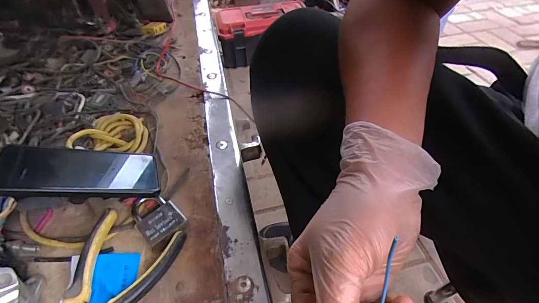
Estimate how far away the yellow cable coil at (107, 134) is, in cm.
44.0
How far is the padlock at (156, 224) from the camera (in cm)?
34.6
